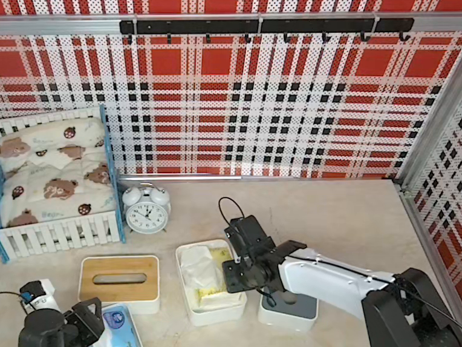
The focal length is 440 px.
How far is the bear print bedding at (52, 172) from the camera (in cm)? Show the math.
Physical span: about 24.0 cm
Edges: (45, 125), (60, 219)
Apparent span = sqrt((60 - 45)^2 + (219 - 125)^2) = 95 px
Distance from the camera = focal length * physical span / apparent span = 440 * 24.0 / 95 = 111.2 cm
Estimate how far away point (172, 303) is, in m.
1.008
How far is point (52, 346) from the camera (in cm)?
63.7
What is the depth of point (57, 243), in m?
1.063
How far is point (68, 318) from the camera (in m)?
0.740
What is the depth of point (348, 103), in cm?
110.5
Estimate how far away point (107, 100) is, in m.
1.106
